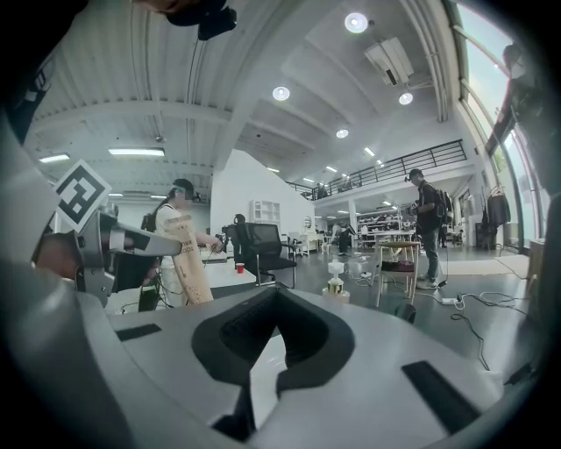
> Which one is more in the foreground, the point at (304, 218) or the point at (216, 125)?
the point at (216, 125)
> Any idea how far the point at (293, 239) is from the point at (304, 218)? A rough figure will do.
approximately 3 ft
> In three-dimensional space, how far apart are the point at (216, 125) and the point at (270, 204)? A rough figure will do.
approximately 9 ft
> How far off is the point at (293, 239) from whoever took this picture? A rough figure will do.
approximately 14 ft
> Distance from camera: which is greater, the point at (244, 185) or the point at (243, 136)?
the point at (243, 136)
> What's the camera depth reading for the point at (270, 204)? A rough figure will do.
approximately 14 ft
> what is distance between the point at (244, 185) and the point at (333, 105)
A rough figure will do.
approximately 15 ft
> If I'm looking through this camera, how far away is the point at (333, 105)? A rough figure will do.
approximately 13 ft
